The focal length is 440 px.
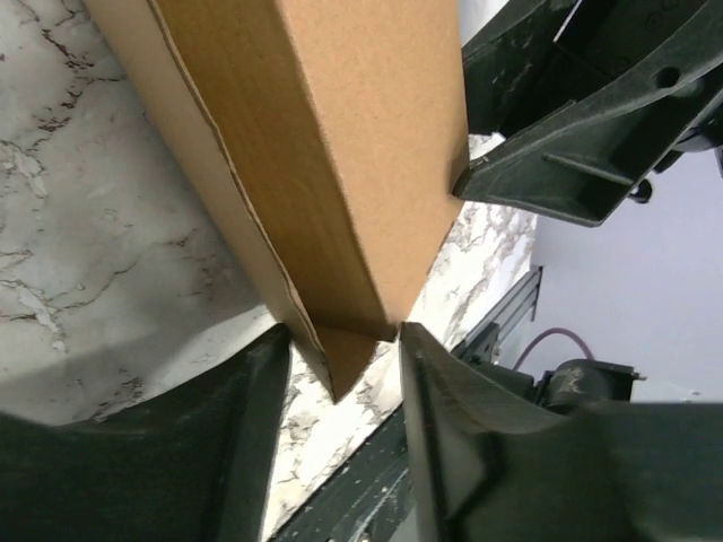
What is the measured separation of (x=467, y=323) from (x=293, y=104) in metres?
0.36

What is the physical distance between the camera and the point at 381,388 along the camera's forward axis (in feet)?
0.94

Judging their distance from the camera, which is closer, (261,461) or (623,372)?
(261,461)

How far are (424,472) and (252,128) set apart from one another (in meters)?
0.08

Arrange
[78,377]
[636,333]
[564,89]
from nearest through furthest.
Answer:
1. [78,377]
2. [564,89]
3. [636,333]

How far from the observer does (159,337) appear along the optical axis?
0.14 m

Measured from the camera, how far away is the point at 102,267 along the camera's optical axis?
118 mm

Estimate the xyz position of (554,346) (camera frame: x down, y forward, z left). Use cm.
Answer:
(10.8, 68.7, -29.3)

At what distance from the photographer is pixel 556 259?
2.135ft

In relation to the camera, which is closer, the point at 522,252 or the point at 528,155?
the point at 528,155

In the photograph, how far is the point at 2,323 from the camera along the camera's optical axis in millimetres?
101

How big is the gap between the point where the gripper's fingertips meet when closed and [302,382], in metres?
0.07

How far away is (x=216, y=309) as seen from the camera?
0.509ft

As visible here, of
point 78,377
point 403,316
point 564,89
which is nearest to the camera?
point 78,377

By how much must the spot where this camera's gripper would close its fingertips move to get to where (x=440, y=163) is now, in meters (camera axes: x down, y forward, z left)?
(-0.059, 0.010, -0.034)

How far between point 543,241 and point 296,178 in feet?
2.02

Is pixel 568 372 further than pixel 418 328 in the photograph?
Yes

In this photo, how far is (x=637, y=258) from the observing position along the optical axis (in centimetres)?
59.4

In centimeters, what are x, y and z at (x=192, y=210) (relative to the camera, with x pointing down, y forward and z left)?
(-2.1, 13.8, 5.4)

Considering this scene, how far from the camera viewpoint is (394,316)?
0.14 metres

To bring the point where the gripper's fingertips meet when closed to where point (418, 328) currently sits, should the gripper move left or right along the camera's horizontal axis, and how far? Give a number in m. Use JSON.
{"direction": "right", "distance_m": 0.023}

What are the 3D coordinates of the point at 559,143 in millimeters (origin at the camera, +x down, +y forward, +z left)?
(-51, 167, -74)

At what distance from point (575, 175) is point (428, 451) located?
0.521 ft

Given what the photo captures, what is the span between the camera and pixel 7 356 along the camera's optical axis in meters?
0.10

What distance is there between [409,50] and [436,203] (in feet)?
0.18

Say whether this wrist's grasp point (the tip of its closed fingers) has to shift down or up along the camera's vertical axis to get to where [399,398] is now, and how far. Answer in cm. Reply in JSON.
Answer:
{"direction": "down", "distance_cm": 6.8}

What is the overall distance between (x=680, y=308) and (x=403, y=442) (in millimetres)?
466
